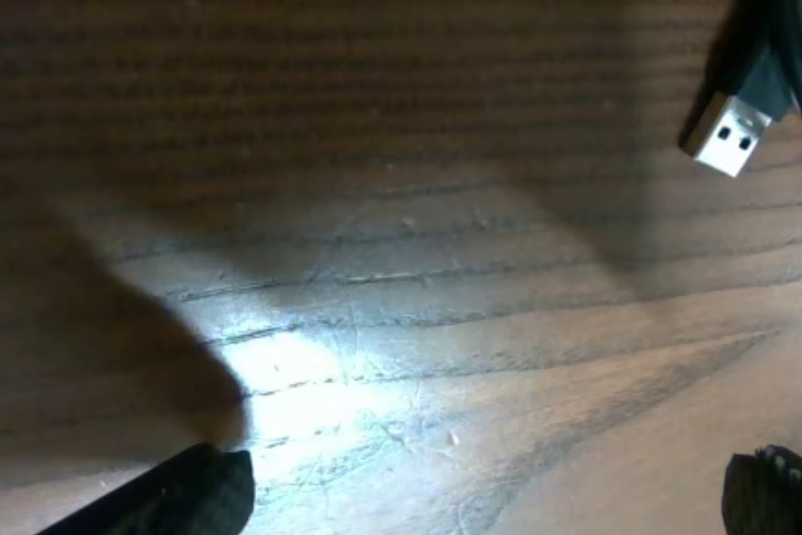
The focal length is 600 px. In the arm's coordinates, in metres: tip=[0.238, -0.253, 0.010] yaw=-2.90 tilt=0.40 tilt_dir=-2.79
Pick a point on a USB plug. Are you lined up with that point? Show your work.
USB plug: pixel (731, 133)
Spot straight below the gripper: (441, 404)
Gap right in the picture ≈ 0.054 m
Gap up in the picture ≈ 0.048 m
Picture right, in the arm's axes = (cos(yaw), sin(yaw)) = (cos(-2.90), sin(-2.90)) = (-0.971, -0.239)
Picture up, in the arm's axes = (-sin(yaw), cos(yaw)) = (0.239, -0.971)
Move = gap right × picture right + gap up × picture up = 0.054 × (-0.971, -0.239) + 0.048 × (0.239, -0.971) = (-0.041, -0.060) m
Target = tip + move = (0.238, -0.253) + (-0.041, -0.060) = (0.197, -0.313) m
Length of the move = √((-0.041)² + (-0.060)²) = 0.073 m
Lined up (within 0.02 m)? 0.073 ≥ 0.02, so no
